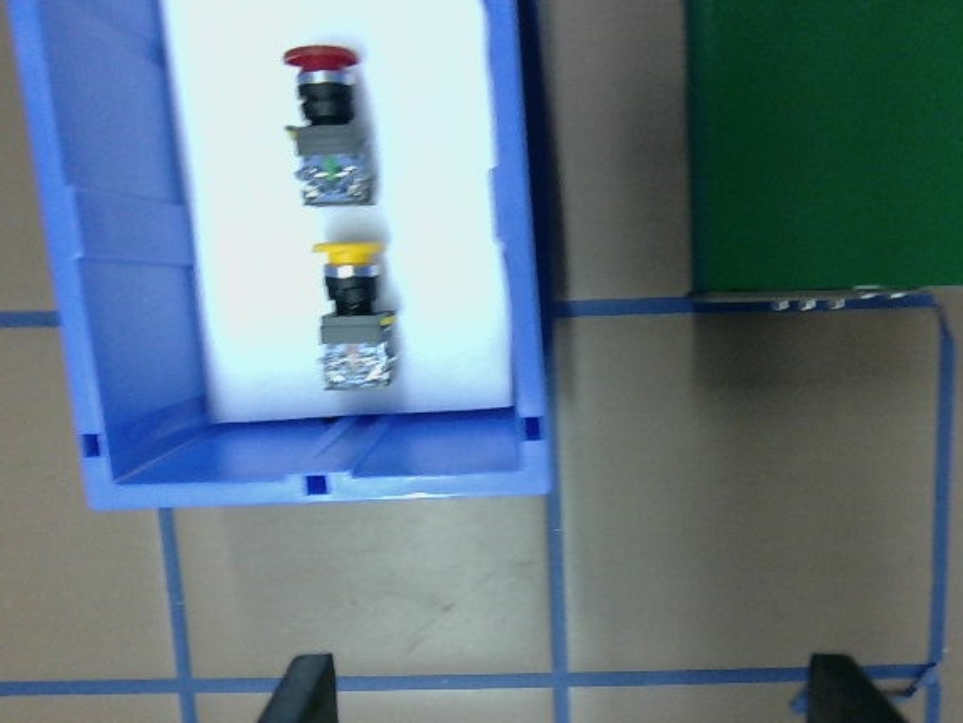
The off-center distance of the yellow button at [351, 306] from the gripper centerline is 10.2 cm to the left.
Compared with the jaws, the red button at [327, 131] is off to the left.
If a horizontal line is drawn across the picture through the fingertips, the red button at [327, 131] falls above it.
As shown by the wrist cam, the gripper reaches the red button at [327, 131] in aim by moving up.
